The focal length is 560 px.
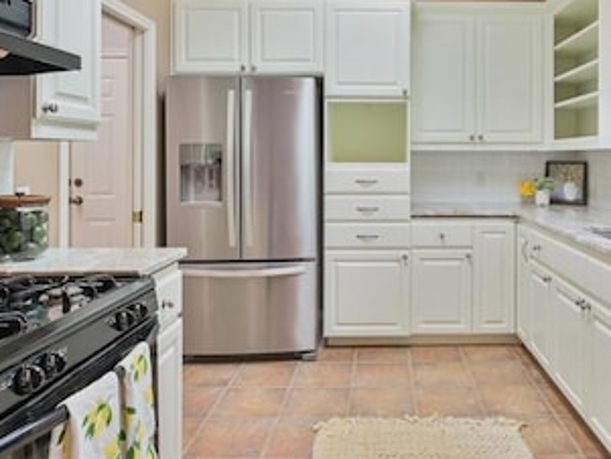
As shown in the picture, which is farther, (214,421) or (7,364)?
(214,421)

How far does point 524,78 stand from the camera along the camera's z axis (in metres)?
3.69

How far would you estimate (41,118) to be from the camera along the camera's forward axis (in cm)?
185

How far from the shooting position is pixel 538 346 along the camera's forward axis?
311 cm

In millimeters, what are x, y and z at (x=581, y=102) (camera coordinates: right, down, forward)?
(1759, -802, 3291)

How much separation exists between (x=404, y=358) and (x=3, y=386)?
275 centimetres

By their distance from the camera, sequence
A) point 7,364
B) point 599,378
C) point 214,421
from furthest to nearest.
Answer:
point 214,421, point 599,378, point 7,364

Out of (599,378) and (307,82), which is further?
(307,82)

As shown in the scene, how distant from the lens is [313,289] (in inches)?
142

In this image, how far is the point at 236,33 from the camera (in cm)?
360

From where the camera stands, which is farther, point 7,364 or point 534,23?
point 534,23

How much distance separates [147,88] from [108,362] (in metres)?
2.28

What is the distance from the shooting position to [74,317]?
55.7 inches

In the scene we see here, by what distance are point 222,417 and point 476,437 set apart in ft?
4.02

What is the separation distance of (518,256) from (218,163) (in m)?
1.98

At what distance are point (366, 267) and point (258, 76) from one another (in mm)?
1387

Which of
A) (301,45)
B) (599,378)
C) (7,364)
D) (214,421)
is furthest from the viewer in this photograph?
(301,45)

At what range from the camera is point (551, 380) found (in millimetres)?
3066

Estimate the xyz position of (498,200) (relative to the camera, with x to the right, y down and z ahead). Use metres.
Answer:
(1.47, -0.23, 4.11)

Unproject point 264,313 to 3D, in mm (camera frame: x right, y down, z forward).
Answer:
(-218, 490, 3615)

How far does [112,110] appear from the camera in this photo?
373cm

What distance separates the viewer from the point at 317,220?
143 inches

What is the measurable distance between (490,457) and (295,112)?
6.97ft
